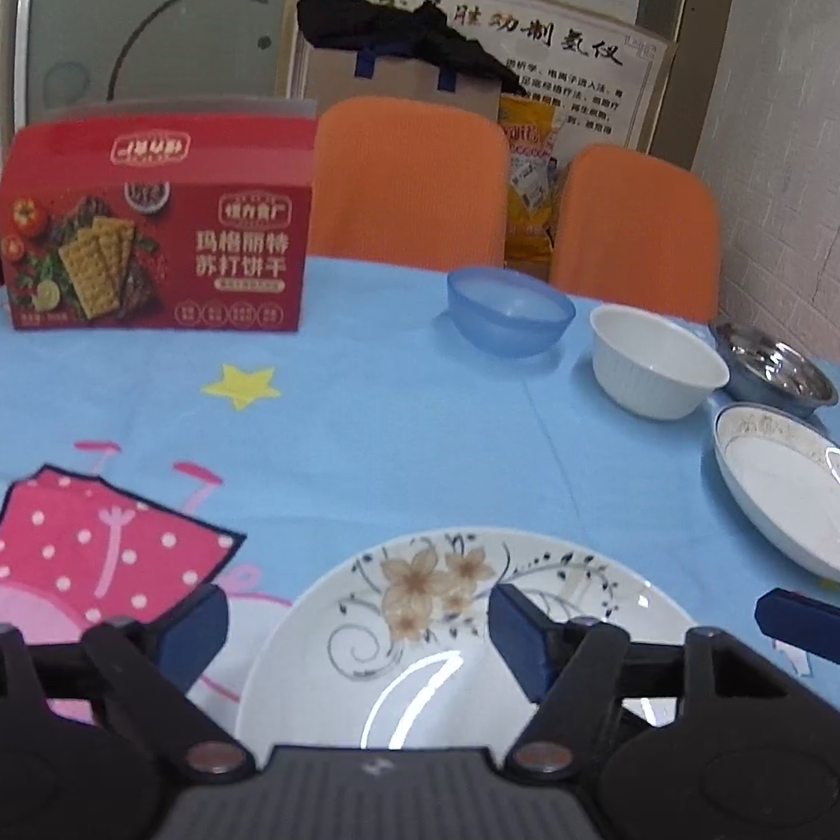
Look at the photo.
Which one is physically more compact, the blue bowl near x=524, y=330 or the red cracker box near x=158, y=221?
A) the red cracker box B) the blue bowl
B)
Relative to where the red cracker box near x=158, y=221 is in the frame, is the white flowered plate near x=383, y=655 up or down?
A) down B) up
A)
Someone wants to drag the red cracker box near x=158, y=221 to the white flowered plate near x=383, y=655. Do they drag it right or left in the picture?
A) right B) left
A)
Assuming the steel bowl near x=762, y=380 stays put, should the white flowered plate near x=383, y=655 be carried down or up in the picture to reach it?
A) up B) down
A)
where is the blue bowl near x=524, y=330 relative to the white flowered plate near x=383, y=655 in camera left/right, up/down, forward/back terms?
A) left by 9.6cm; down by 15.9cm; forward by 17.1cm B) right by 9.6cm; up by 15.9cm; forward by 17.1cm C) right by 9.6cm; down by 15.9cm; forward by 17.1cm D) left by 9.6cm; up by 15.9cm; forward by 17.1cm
B)
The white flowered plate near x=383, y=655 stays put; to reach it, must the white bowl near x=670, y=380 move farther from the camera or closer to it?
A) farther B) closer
B)
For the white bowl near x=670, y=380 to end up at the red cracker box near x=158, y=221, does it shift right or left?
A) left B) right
A)
